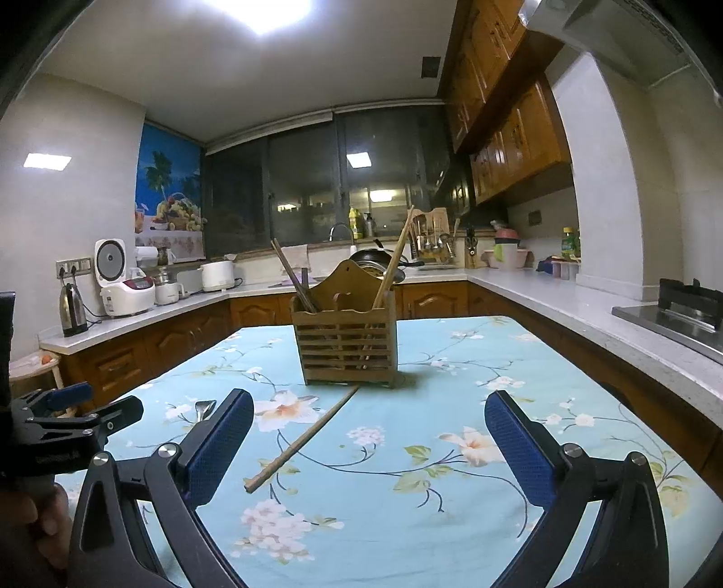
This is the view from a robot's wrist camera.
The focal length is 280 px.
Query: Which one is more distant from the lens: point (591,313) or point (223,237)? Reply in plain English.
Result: Probably point (223,237).
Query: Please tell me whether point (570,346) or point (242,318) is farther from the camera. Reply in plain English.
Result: Farther: point (242,318)
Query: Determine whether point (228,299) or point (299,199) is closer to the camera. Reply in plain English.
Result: Going with point (228,299).
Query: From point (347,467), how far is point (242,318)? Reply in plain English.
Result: Straight line: 1.55m.
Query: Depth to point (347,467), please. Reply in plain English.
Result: Close to 0.23m.
